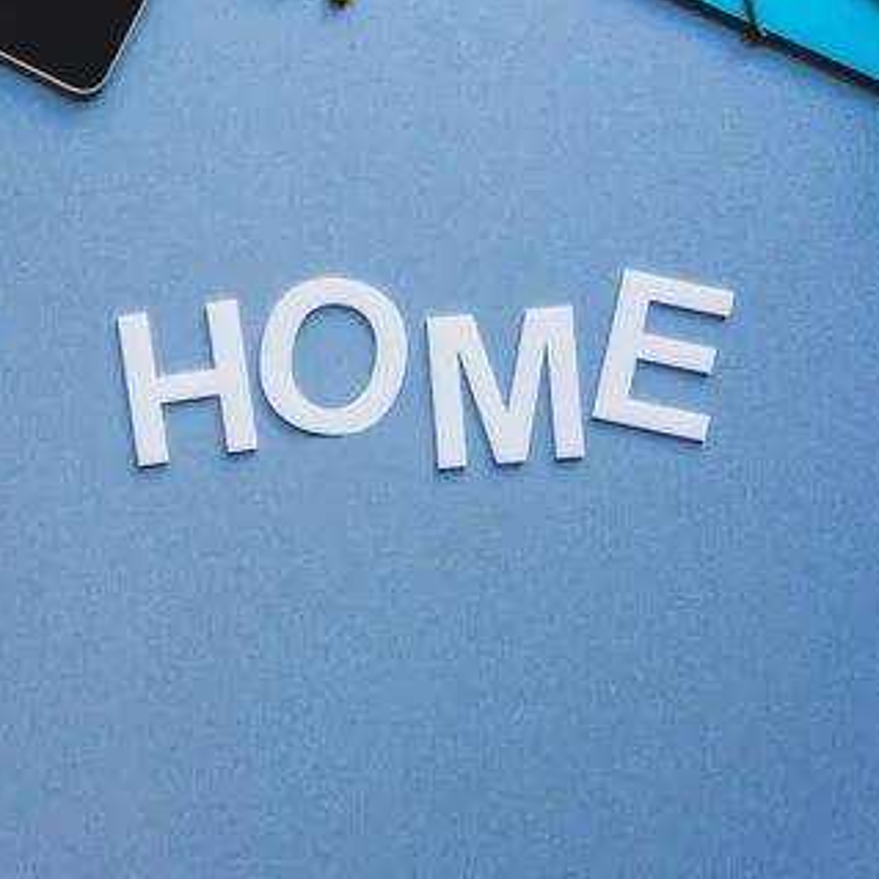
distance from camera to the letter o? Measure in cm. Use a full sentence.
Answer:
Along the camera's viewing axis, the letter o is 97.4 centimeters out.
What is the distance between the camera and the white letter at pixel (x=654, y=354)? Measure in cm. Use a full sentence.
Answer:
In this image, the depth of the white letter at pixel (x=654, y=354) is roughly 98.1 centimeters.
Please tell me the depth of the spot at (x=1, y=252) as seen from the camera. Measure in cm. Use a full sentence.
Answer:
The spot at (x=1, y=252) lies at roughly 97.0 centimeters from the camera.
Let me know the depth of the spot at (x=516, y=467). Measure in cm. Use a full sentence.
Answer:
As far as I can tell, the spot at (x=516, y=467) is 98.1 centimeters from the camera.
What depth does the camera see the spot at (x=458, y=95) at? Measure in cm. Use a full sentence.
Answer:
The spot at (x=458, y=95) lies at roughly 97.6 centimeters from the camera.
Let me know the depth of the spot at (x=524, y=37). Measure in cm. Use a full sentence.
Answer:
The camera's distance to the spot at (x=524, y=37) comes out to 97.8 centimeters.
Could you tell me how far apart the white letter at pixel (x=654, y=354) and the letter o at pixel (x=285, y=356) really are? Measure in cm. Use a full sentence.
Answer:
The actual distance between the white letter at pixel (x=654, y=354) and the letter o at pixel (x=285, y=356) is close to 14.9 centimeters.
